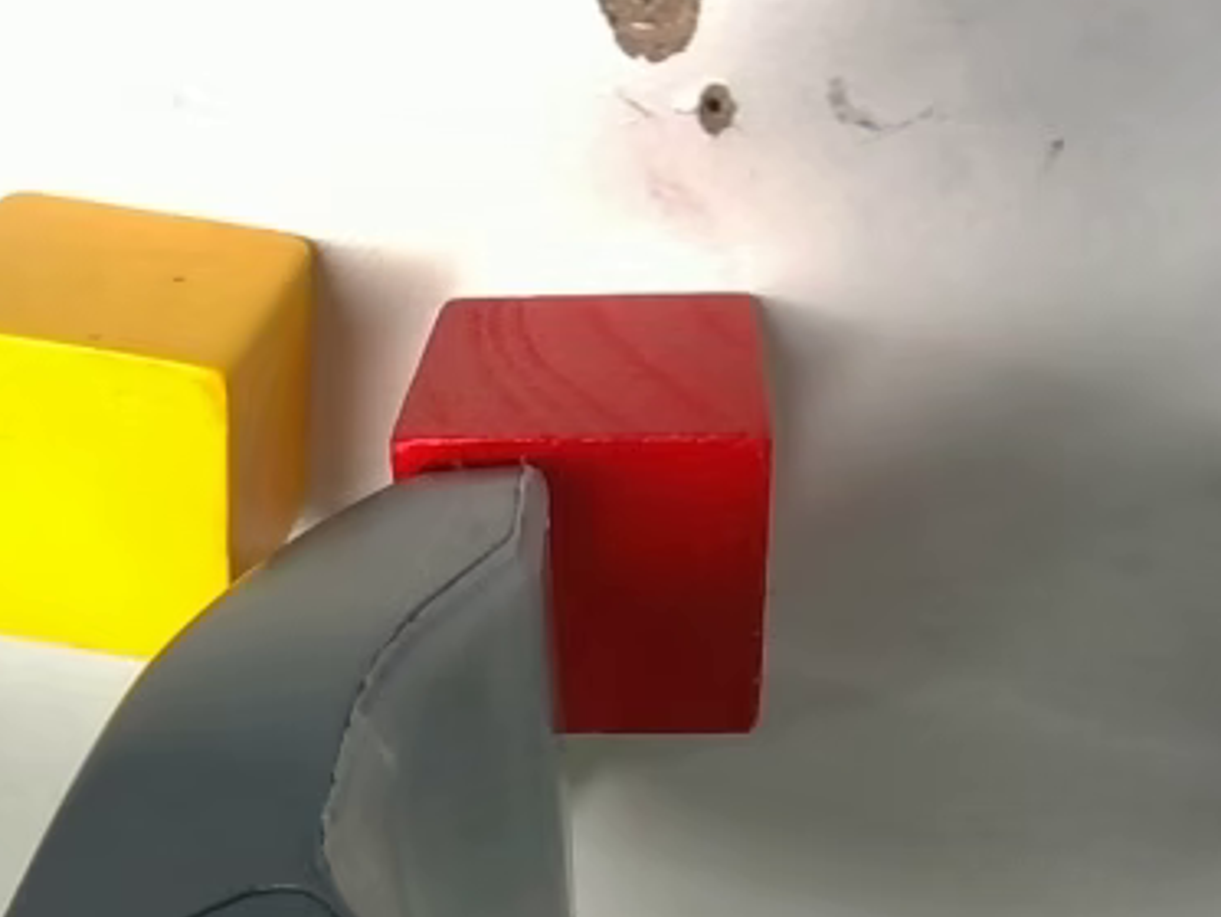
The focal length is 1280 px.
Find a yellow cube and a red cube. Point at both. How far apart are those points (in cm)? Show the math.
Yellow cube: at (86, 368), depth ≈ 13.1 cm
Red cube: at (630, 397), depth ≈ 13.6 cm
Offset across the image ≈ 5.6 cm
Depth offset = 13.6 − 13.1 = 0.5 cm
Straight-line distance = √(offset across the image² + depth offset²) = √(5.6² + 0.5²) = 5.6 cm
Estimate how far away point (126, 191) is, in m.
0.161
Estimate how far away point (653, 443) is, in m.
0.128
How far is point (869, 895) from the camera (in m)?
0.221
